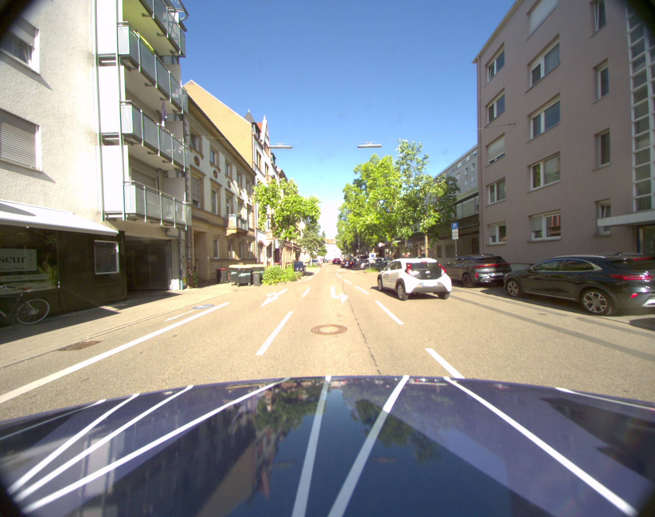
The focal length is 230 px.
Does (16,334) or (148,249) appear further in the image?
(148,249)

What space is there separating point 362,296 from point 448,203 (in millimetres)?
12804

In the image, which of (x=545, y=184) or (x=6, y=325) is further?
(x=545, y=184)

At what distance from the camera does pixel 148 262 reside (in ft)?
40.1

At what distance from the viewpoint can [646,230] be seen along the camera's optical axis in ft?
26.6

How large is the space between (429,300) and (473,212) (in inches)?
650

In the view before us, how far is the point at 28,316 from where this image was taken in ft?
19.5

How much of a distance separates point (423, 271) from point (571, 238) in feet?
28.3

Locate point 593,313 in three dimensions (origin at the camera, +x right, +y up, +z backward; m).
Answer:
(6.64, -1.32, -5.77)

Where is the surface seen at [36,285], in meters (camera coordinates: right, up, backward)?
(-9.08, -0.76, -7.15)

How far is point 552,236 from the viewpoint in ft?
43.6

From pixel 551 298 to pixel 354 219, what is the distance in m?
30.5

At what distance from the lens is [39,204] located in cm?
653

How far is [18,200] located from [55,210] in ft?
2.66

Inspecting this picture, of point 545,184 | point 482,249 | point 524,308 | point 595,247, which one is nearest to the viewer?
point 524,308

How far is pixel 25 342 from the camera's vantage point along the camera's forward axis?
522 centimetres

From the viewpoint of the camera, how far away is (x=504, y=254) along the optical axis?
14582 mm

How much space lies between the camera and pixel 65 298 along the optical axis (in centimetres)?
703

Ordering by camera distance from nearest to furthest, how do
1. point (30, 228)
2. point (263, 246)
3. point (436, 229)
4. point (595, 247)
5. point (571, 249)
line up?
point (30, 228) < point (595, 247) < point (571, 249) < point (436, 229) < point (263, 246)

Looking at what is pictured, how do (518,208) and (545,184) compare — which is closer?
(545,184)

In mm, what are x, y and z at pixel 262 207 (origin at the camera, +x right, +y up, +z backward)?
(-4801, 3888, -16612)

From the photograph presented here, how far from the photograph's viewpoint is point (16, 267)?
601cm

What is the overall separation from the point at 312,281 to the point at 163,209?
416 inches
